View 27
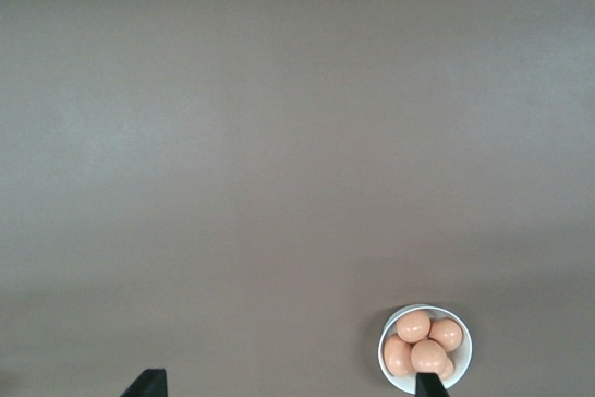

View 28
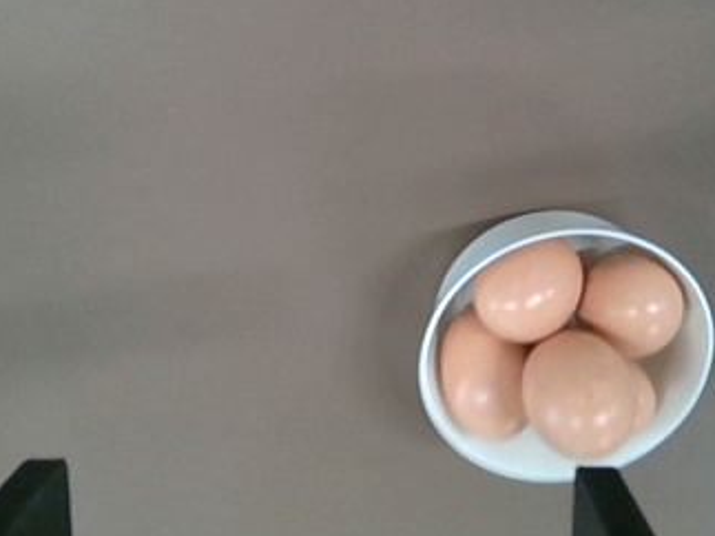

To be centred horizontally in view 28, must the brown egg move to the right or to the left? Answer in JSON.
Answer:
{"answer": "left"}
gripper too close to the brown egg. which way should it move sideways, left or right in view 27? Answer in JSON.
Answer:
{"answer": "left"}
